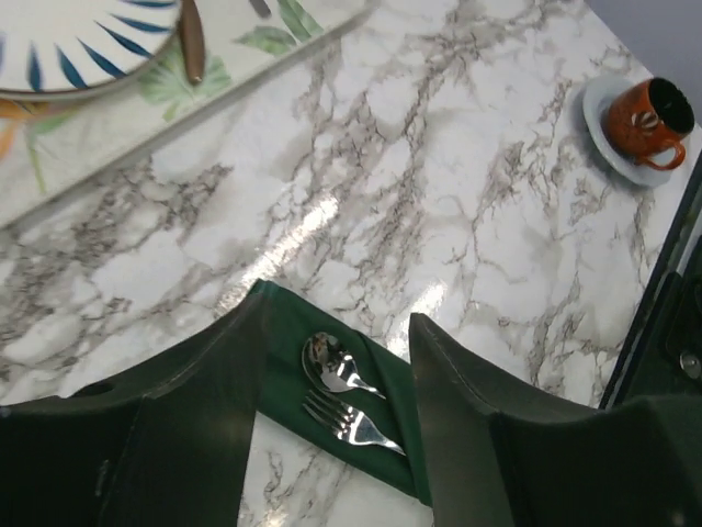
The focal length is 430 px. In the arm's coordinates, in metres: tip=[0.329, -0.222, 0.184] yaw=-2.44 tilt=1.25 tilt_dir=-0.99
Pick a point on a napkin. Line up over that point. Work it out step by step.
Napkin: at (293, 318)
Where the gripper would land: (271, 371)
Gap right in the image ≈ 0.011 m
Gap up in the image ≈ 0.034 m
Image right, in the arm's axes = (cos(yaw), sin(yaw)) = (cos(-2.44), sin(-2.44)) = (-0.764, -0.645)
Image up, in the arm's axes = (-sin(yaw), cos(yaw)) = (0.645, -0.764)
Move = gap right · image right + gap up · image up = 0.011 · (-0.764, -0.645) + 0.034 · (0.645, -0.764) = (0.014, -0.033) m
Goal = tip + move = (0.329, -0.222) + (0.014, -0.033) = (0.343, -0.255) m
Length of the move = √(0.014² + (-0.033)²) = 0.036 m
Lined up before the move (within 0.02 m)? 0.036 ≥ 0.02, so no
